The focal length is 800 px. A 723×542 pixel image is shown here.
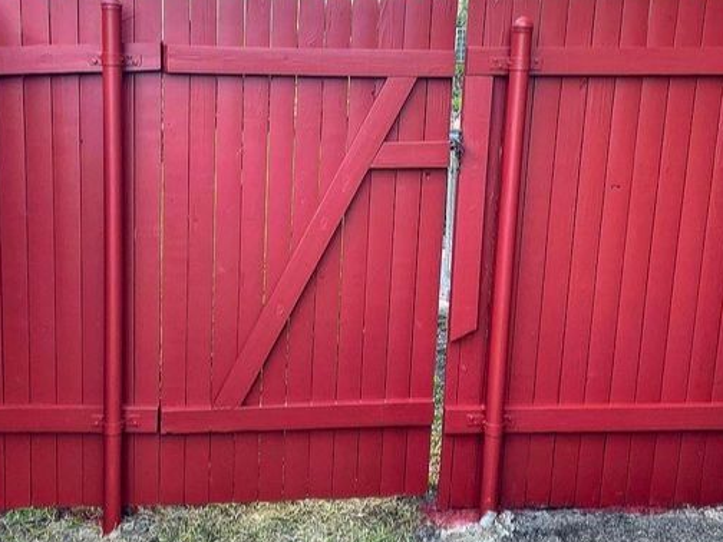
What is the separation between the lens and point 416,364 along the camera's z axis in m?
3.25

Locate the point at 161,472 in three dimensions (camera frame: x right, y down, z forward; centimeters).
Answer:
(-80, 80, 323)

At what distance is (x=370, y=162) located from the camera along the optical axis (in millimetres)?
2975

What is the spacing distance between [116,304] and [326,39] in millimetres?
1234

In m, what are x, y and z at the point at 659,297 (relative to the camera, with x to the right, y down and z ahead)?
(1.17, 0.10, 3.23)

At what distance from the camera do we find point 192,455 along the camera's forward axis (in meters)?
3.23

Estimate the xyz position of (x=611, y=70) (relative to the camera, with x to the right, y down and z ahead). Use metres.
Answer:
(0.92, -0.74, 2.95)

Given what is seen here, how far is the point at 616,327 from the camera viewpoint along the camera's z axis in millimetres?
3252

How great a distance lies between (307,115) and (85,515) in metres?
1.79

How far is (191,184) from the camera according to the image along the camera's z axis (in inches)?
116

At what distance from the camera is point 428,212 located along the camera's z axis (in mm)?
3088

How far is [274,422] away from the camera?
320 centimetres

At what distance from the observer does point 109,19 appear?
2648mm

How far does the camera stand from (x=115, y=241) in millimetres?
2871

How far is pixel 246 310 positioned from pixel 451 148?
100 cm

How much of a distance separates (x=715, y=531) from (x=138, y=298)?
95.7 inches

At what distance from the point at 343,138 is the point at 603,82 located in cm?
99

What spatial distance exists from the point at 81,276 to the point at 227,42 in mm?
1028
